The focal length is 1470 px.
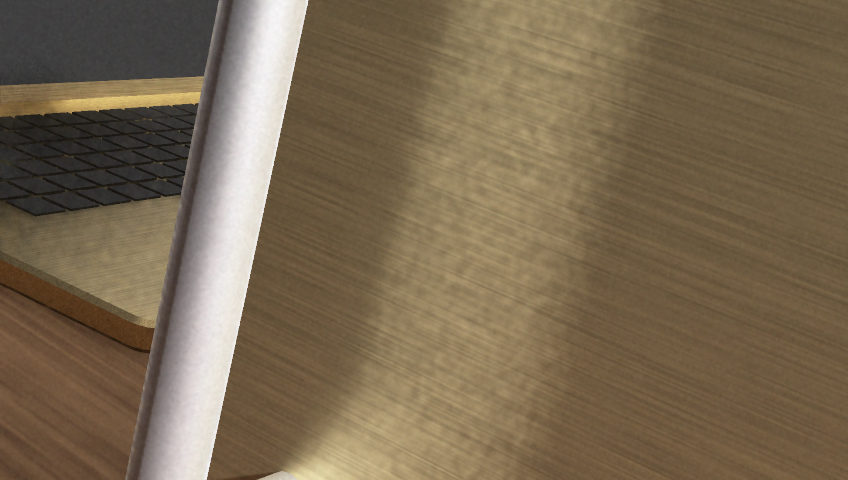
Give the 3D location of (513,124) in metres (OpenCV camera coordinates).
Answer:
(0.012, -0.016, 0.203)

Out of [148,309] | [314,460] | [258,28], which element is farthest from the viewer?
[148,309]

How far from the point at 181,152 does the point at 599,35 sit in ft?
1.732

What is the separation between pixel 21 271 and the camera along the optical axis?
0.514 meters

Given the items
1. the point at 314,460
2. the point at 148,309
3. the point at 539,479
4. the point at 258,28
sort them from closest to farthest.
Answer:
the point at 258,28 → the point at 539,479 → the point at 314,460 → the point at 148,309

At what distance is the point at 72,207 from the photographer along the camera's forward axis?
0.584 m

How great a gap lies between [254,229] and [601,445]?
5.5cm

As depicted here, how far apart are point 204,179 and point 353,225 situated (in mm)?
37

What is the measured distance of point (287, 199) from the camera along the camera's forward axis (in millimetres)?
226

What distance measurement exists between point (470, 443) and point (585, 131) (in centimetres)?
4.9

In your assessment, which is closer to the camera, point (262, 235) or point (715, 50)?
point (715, 50)

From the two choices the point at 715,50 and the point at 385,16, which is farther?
the point at 385,16

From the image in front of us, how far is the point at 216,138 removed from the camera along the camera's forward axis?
0.612ft

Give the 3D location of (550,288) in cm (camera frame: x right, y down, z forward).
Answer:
(1.7, 0.7, 20.3)

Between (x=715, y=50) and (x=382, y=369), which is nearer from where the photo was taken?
(x=715, y=50)

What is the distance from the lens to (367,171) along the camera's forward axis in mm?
217

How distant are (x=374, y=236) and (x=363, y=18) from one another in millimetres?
32

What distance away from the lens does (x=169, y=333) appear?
194 mm

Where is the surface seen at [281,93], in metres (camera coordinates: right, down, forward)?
(-0.018, -0.019, 0.187)

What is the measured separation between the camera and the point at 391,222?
21.6cm

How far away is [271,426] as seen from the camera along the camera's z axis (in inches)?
9.17

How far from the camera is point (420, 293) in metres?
0.215

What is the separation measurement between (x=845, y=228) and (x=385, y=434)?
0.077 metres
